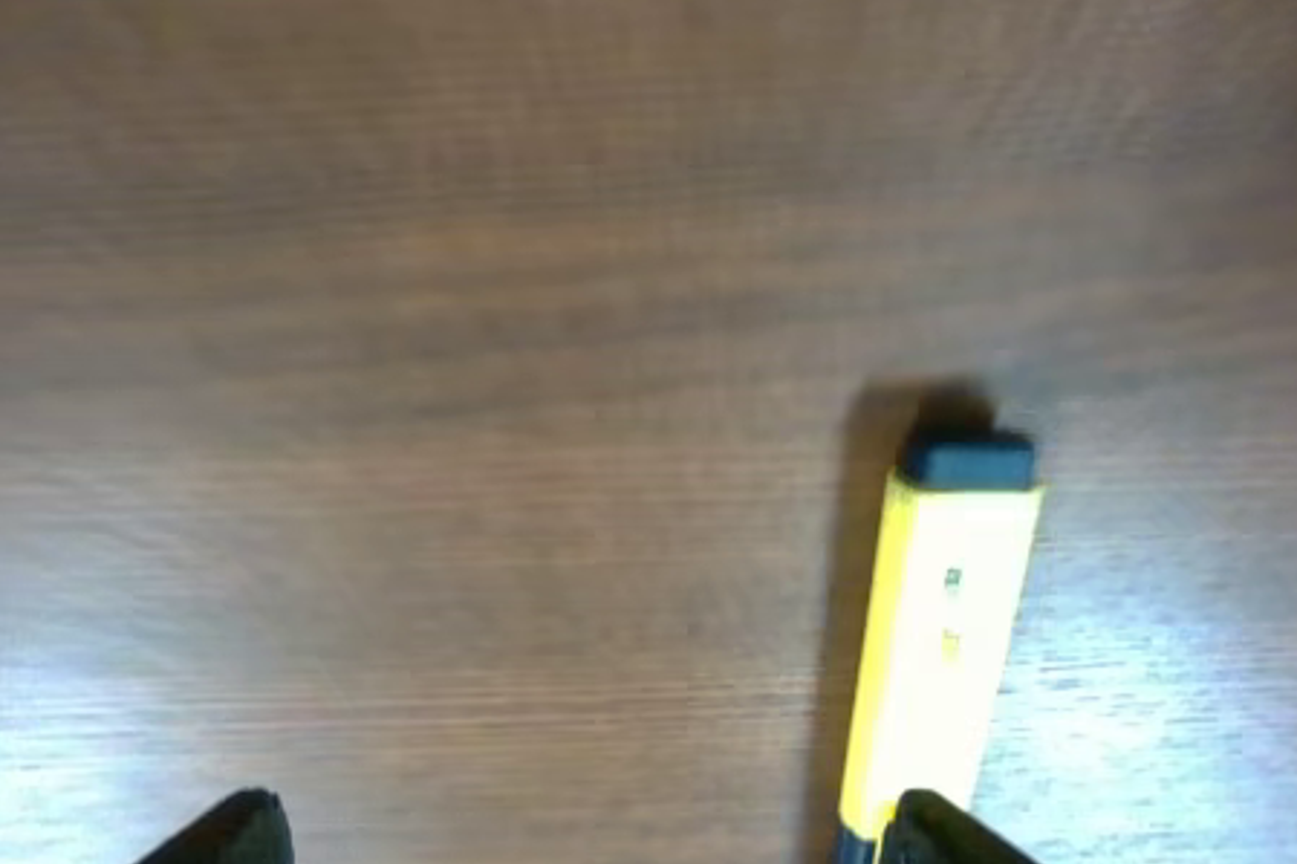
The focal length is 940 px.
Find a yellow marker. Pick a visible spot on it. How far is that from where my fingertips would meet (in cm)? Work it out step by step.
Where the fingertips would meet: at (587, 835), depth ≈ 9.5 cm
Yellow marker: at (963, 495), depth ≈ 15.8 cm
Forward = object depth - fingertip depth = 15.8 - 9.5 = 6.3 cm
Right of the fingertips ≈ 6.3 cm
Down from the fingertips ≈ -3.5 cm
Distance = √(forward² + right² + down²) = √(6.3² + 6.3² + (-3.5)²) = 9.6 cm
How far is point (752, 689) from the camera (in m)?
0.186
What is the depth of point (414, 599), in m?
0.175
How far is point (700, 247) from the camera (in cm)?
15.3
